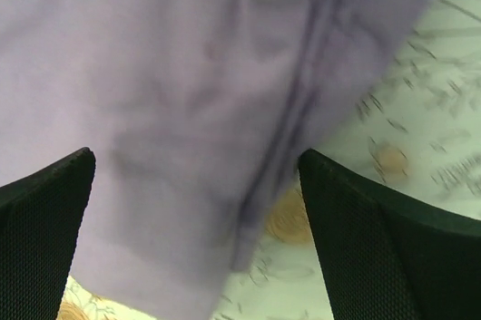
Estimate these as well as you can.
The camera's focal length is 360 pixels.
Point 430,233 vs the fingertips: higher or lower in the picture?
lower
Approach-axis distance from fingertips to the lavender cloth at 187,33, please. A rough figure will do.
roughly 4 cm
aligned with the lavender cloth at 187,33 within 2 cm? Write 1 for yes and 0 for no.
0
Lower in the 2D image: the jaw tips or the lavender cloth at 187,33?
the jaw tips
